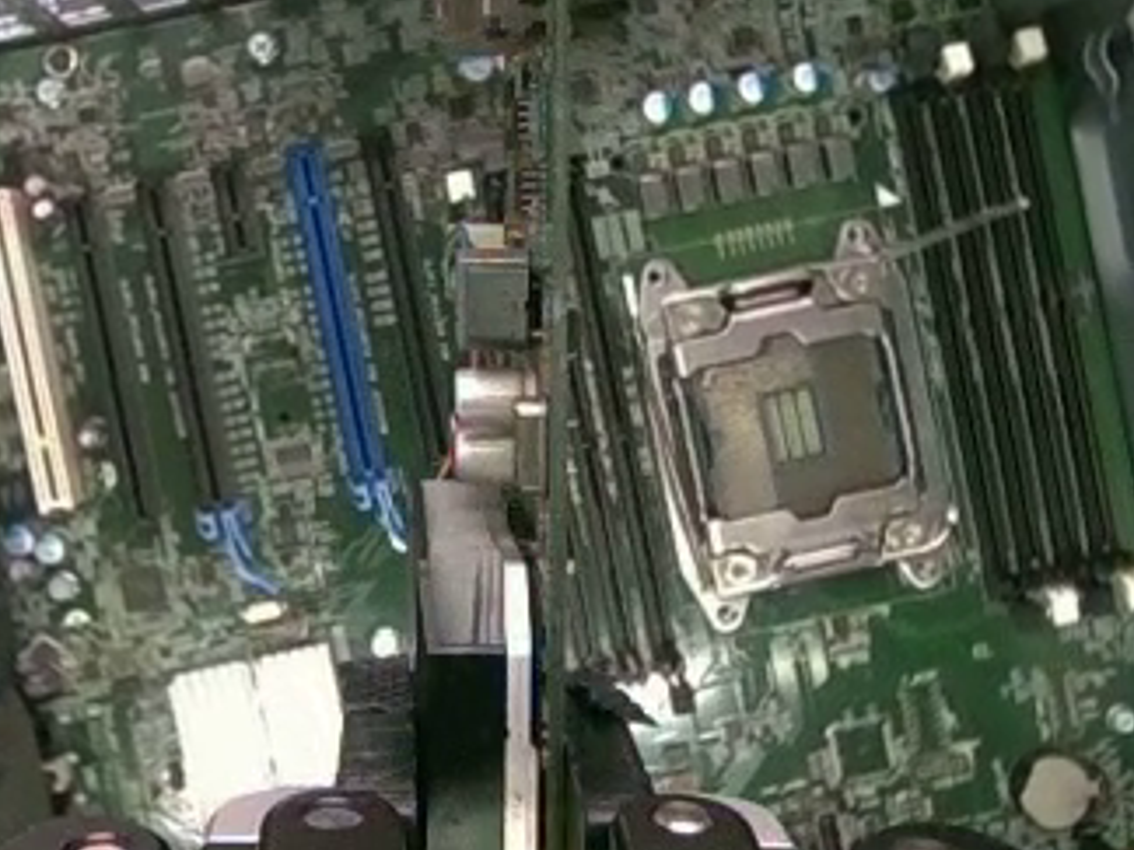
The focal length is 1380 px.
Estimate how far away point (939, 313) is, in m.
0.375
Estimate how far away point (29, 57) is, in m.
0.374
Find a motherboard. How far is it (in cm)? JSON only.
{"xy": [215, 267], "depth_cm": 37.3}
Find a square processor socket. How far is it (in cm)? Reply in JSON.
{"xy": [806, 473], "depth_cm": 37.3}
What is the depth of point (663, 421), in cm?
37.3
